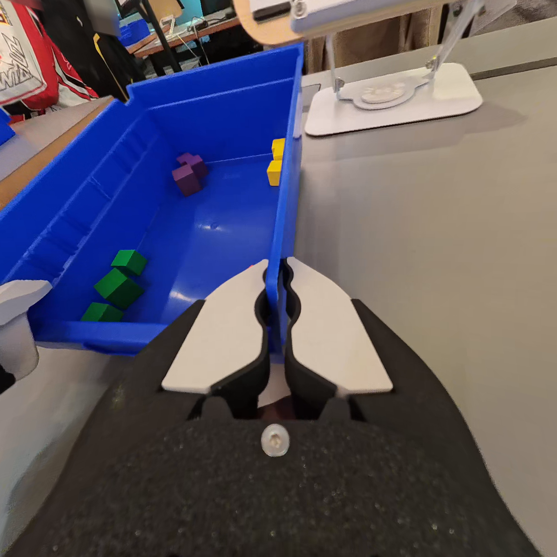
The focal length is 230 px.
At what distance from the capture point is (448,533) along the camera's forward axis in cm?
3.8

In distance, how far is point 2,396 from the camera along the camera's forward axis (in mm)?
219

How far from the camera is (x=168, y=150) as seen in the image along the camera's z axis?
0.324 metres

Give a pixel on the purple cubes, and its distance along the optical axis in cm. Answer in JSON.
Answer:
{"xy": [190, 175], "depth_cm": 29.1}

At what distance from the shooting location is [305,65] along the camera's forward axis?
1.448 m

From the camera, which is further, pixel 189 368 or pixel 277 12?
pixel 277 12

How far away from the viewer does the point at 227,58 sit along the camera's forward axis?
2079 mm

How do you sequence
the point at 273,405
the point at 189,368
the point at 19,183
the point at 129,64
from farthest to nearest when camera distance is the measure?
the point at 129,64, the point at 19,183, the point at 273,405, the point at 189,368

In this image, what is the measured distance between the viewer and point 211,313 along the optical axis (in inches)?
3.44

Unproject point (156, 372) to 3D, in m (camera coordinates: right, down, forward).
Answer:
(-0.035, 0.027, 0.067)

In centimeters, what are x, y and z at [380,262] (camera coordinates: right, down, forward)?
(8.9, -1.3, 20.3)

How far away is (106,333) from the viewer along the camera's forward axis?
0.491 ft

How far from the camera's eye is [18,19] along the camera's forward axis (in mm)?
705

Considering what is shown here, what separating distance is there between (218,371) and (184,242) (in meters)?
0.229

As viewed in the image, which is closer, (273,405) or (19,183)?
(273,405)

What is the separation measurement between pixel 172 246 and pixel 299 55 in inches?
9.15

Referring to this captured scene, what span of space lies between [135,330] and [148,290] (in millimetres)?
105

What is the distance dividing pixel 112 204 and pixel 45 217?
0.063 metres
